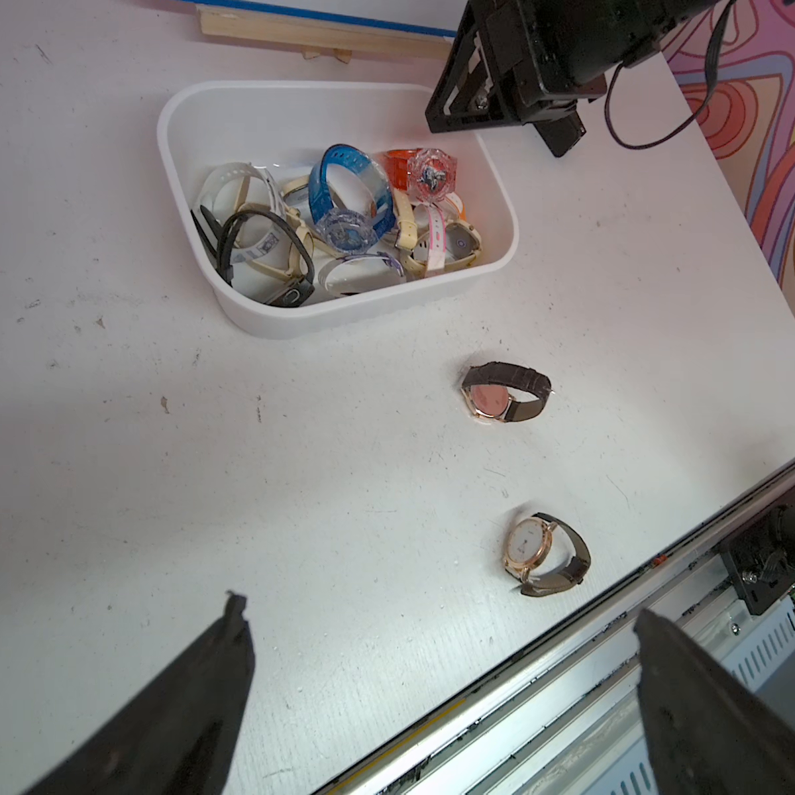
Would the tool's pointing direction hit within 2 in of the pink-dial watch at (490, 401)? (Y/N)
N
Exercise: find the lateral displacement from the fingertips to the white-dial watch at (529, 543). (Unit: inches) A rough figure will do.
That's 3 in right.
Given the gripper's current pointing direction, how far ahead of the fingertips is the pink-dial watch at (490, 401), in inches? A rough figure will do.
About 10 in.
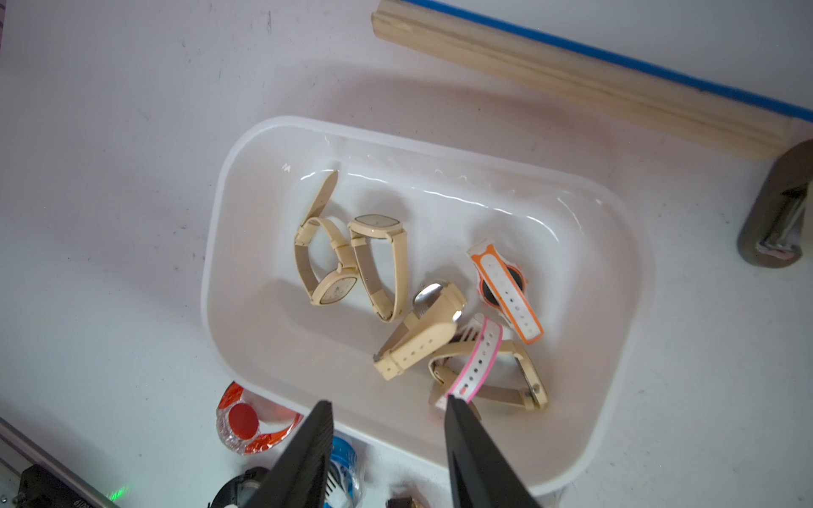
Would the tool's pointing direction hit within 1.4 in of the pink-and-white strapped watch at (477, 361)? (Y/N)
N
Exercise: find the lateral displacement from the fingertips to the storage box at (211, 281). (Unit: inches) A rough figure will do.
That's 5 in left.
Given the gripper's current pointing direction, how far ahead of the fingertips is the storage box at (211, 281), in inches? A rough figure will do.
About 4 in.
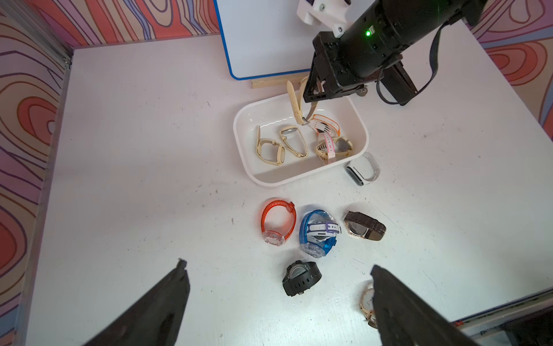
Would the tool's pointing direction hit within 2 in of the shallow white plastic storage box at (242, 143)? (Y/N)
N
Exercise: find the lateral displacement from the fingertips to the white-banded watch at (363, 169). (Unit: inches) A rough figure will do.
That's 7 in right.
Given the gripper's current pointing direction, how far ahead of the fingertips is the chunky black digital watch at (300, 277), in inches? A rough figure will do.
About 5 in.
